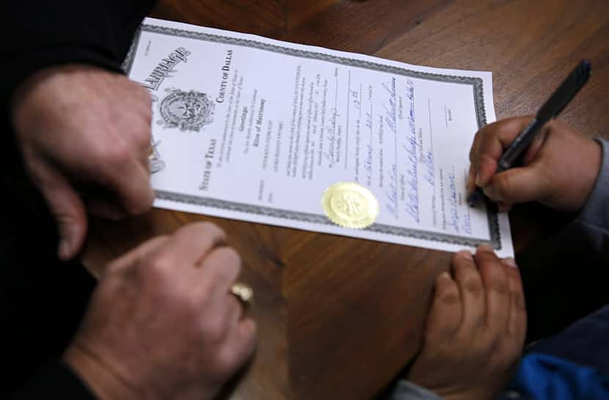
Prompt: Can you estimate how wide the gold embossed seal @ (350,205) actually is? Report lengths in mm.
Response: 49 millimetres

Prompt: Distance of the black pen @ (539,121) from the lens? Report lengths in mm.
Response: 670 millimetres

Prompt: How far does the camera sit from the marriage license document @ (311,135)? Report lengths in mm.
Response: 721 millimetres

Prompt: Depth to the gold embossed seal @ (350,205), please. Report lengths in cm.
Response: 68.7 centimetres

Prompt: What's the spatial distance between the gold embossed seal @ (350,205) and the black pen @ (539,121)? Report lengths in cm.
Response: 16.9 centimetres

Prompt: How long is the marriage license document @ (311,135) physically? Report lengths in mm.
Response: 358 millimetres

